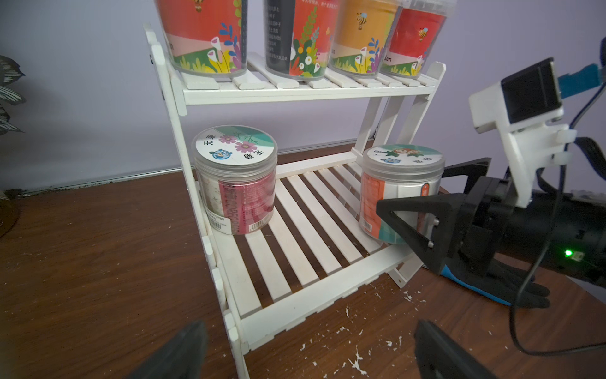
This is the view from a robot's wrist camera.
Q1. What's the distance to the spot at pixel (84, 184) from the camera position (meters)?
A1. Depth: 0.442 m.

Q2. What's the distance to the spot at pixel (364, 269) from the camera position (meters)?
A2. Depth: 0.225 m.

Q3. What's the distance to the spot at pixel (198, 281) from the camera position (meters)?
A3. Depth: 0.334 m.

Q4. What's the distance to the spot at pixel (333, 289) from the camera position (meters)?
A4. Depth: 0.203 m.

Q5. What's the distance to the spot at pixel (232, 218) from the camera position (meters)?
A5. Depth: 0.227 m.

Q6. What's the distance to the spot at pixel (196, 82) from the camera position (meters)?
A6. Depth: 0.137 m.

